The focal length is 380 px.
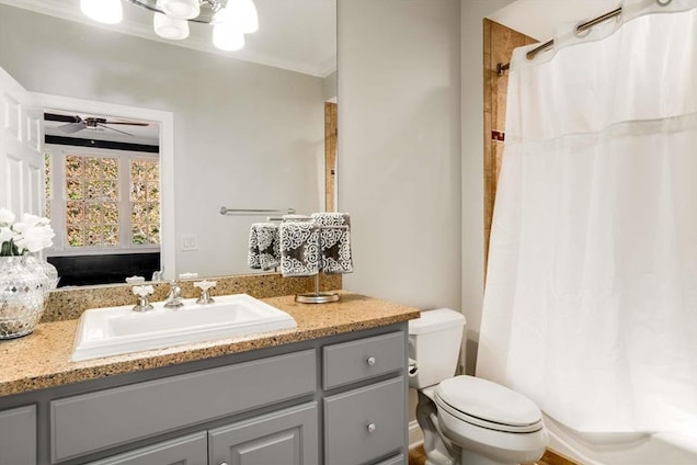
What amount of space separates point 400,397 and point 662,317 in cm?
104

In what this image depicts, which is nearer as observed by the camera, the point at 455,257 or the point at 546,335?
the point at 546,335

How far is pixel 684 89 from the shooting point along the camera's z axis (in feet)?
4.51

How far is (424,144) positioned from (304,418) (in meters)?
1.51

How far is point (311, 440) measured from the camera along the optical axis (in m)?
1.13

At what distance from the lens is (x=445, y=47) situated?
2.15 meters

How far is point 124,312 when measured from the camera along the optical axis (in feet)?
4.11

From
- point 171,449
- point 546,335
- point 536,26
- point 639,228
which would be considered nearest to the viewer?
point 171,449

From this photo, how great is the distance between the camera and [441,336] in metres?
1.83

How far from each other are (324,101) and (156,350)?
129 centimetres

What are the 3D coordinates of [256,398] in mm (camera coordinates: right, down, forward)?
(-251, 456, 1041)

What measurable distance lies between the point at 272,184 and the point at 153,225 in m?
0.50

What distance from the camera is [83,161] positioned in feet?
4.27

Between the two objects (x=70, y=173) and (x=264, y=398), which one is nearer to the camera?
(x=264, y=398)

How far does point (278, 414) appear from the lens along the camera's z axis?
42.6 inches

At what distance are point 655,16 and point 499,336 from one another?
1.51 m

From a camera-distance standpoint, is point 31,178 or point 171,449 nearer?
point 171,449

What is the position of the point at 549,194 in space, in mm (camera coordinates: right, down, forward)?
(951, -179, 1791)

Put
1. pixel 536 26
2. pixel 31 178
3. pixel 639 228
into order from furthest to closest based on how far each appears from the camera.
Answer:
pixel 536 26, pixel 639 228, pixel 31 178

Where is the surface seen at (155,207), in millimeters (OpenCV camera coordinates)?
(-724, -92, 1418)

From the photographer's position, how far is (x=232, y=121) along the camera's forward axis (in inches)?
61.8

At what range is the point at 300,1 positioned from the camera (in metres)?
1.68

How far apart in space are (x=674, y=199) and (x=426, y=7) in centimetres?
151
